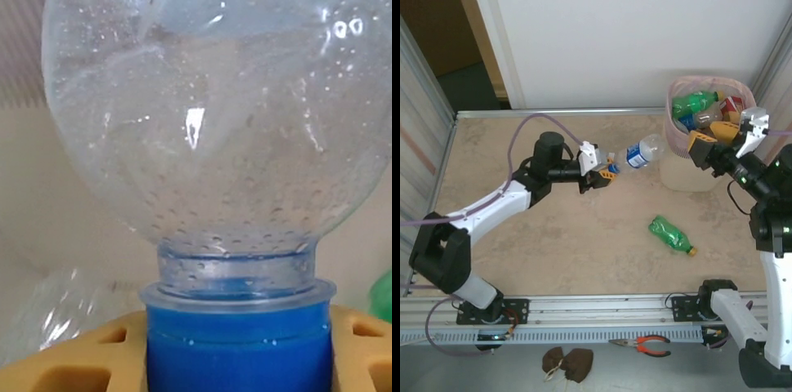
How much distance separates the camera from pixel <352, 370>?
6.8 cm
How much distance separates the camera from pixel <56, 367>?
7.5 cm
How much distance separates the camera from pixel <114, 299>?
42.1 cm
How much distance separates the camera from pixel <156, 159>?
6.7 cm
